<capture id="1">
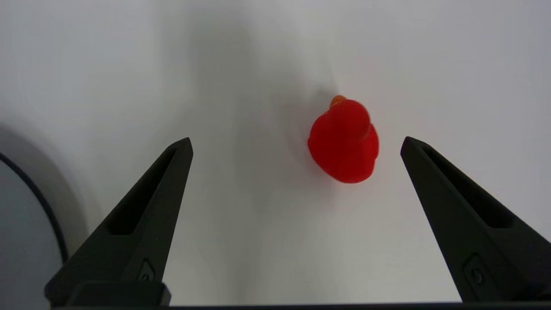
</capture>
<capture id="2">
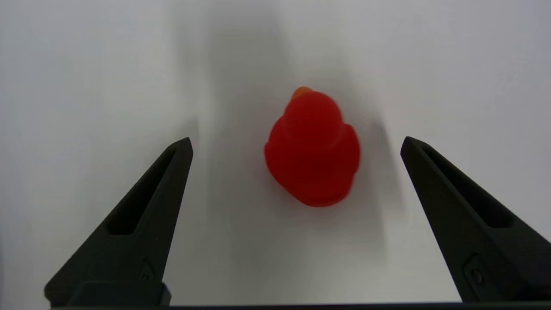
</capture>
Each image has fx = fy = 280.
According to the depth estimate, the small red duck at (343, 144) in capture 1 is 0.163 m from the camera.
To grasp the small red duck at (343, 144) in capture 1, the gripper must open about 0.047 m.
